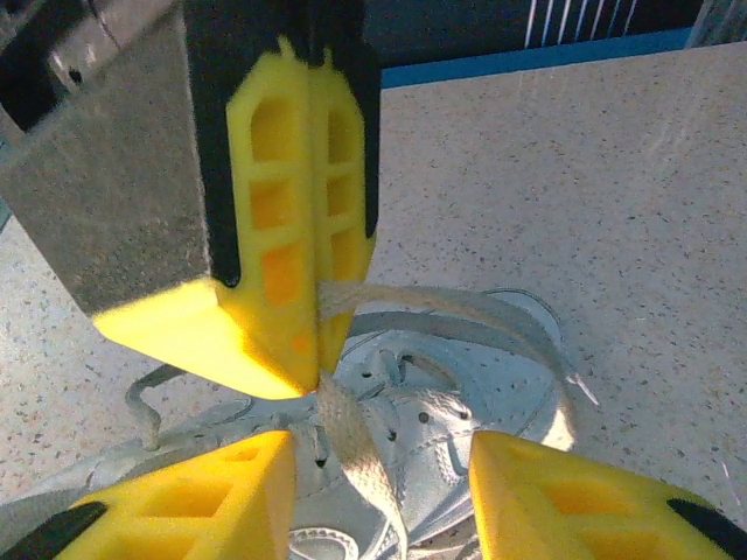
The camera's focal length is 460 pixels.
tool tip to the shoe seen at 439,384 along axis:
0.064 m
the shoe seen at 439,384 L/R:
Right
